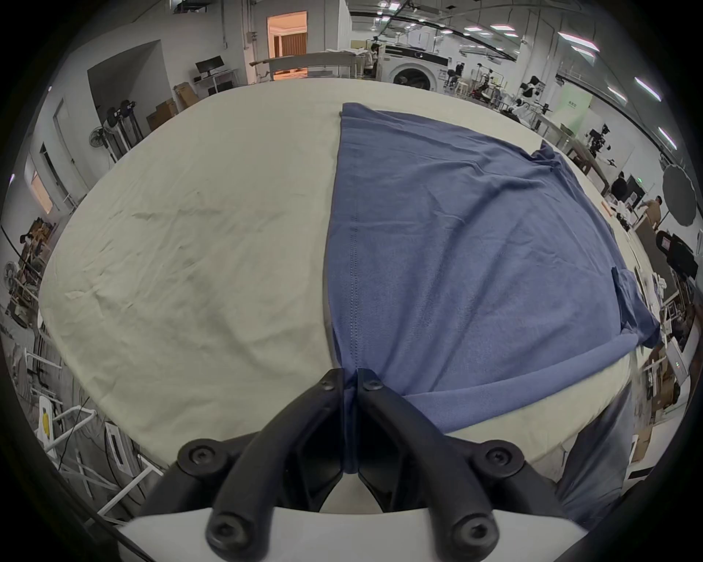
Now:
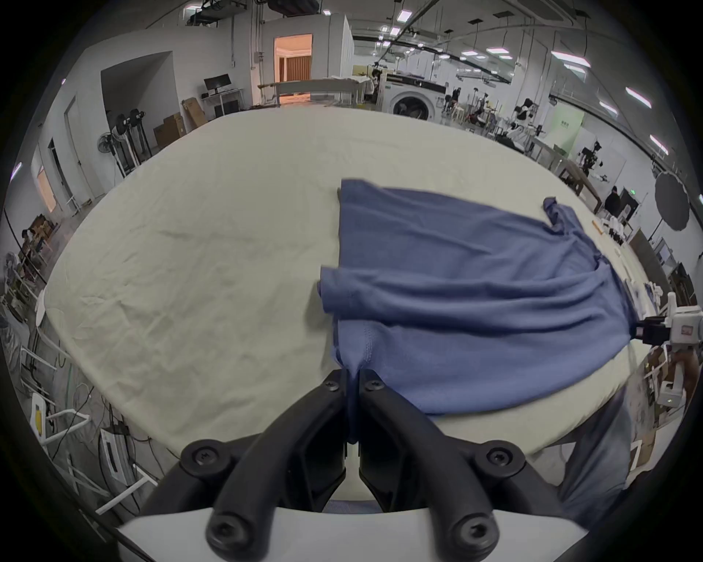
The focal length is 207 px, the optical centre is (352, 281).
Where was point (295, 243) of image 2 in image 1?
[269, 210]
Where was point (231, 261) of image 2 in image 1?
[197, 236]
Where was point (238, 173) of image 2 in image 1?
[218, 144]
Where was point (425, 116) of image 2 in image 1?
[427, 88]
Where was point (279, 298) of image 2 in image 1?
[245, 275]
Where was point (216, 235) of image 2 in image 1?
[187, 209]
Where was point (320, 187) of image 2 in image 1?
[305, 149]
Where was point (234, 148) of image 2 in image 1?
[219, 120]
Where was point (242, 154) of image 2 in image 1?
[225, 125]
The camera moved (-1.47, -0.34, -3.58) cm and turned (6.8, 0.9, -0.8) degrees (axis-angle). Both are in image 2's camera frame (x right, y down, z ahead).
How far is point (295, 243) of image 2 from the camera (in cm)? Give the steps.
Match in image 1: (269, 210)
Lens distortion: too large to triangulate
Estimated depth ≈ 19.8 cm
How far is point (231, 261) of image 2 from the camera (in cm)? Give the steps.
Match in image 1: (197, 236)
Lens distortion: too large to triangulate
Estimated depth ≈ 17.8 cm
